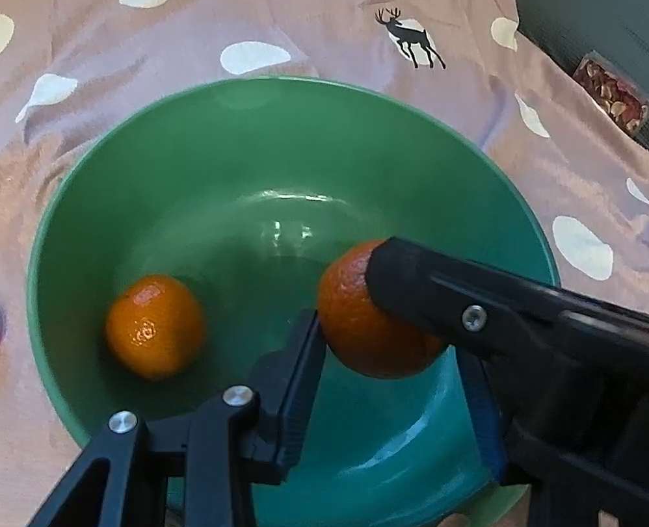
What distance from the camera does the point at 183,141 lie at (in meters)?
0.184

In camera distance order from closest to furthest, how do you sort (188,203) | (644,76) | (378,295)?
(378,295)
(188,203)
(644,76)

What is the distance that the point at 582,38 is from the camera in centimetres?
41.8

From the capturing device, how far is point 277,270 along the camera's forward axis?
0.212m

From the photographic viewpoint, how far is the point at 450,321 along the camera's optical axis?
75 millimetres

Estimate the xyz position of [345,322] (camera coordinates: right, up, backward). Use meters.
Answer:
(0.005, -0.016, -0.107)

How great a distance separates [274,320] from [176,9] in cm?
35.3

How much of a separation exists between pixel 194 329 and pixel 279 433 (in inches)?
3.80

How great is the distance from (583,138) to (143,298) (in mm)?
512

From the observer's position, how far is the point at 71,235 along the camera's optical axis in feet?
0.446

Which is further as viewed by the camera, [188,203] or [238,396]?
[188,203]

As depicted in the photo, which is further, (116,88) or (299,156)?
(116,88)

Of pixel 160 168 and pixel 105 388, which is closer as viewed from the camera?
pixel 105 388

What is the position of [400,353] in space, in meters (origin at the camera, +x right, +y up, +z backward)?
(0.020, -0.024, -0.103)

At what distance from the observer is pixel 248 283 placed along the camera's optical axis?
0.675 feet

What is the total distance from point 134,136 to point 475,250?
0.173 metres

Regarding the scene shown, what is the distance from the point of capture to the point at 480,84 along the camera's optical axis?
1.350 ft

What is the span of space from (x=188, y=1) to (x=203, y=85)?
10.81 inches

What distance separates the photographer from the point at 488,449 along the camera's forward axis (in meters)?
0.071

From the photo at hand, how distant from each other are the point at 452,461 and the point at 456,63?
0.441 m

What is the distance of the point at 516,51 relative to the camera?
46.1 centimetres

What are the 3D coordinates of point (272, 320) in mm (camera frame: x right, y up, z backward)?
(-26, -28, -197)

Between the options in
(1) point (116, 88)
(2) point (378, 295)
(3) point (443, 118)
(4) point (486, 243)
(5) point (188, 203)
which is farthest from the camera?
(3) point (443, 118)
